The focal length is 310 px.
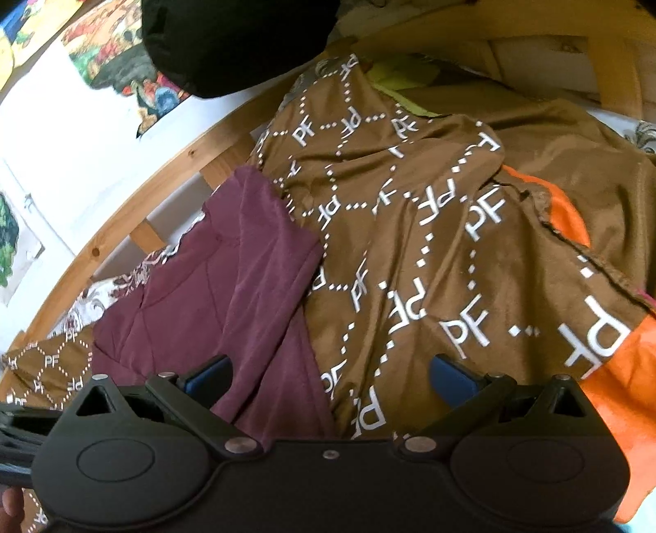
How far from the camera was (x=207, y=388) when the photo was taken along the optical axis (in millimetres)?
103

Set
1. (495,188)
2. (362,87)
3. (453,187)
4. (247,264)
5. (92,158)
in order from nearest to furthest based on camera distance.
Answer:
(495,188) < (453,187) < (362,87) < (247,264) < (92,158)

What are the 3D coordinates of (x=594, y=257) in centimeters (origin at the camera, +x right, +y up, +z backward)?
(11.1, 1.1, -9.4)

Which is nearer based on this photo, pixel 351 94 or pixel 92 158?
pixel 351 94

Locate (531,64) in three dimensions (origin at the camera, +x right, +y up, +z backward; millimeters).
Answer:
(220, 243, -219)

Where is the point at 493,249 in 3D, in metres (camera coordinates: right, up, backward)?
(0.085, 0.018, -0.147)

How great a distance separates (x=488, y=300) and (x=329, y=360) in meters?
0.122

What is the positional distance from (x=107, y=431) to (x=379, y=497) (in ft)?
0.194

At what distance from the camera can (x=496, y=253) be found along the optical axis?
0.472ft

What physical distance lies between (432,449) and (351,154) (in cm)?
28.5

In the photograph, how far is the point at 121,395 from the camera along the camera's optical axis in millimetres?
67

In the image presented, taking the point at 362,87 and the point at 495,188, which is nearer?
the point at 495,188

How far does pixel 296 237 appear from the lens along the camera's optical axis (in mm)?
299

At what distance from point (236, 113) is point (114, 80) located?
29.7 centimetres

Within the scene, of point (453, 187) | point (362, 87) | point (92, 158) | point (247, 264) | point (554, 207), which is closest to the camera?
point (554, 207)

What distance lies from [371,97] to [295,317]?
22.9 cm

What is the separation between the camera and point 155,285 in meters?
0.418

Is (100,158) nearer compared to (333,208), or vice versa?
(333,208)

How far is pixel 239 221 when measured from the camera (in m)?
0.374

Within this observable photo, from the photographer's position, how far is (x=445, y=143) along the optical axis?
216 mm

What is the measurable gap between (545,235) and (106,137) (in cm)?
71.4

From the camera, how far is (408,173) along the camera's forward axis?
23.2cm

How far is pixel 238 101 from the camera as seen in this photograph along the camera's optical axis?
1.719 ft
